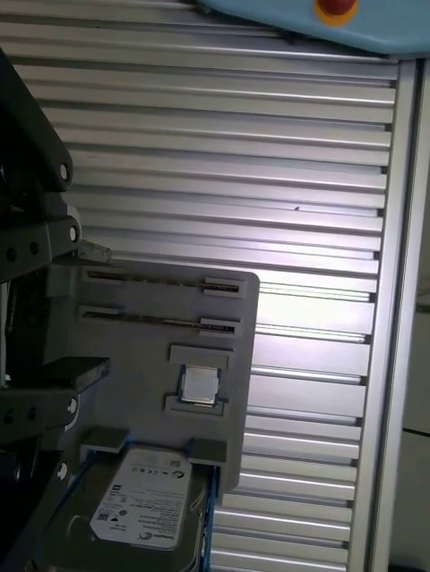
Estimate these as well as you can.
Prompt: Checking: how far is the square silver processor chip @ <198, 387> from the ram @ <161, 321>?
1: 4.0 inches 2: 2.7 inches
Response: 2

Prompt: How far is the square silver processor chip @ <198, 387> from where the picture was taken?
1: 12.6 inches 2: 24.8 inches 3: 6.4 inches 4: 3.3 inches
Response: 1

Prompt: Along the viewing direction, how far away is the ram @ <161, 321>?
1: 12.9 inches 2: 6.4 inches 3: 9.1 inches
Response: 1

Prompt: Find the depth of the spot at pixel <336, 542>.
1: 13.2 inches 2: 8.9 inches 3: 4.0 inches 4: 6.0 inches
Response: 1

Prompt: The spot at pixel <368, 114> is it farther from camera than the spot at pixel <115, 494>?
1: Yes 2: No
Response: 1

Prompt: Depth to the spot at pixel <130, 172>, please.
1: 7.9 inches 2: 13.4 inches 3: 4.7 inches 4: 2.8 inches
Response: 2

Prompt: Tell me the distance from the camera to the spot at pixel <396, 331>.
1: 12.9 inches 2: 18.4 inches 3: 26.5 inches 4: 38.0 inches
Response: 1

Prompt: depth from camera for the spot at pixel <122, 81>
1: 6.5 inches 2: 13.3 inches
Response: 2

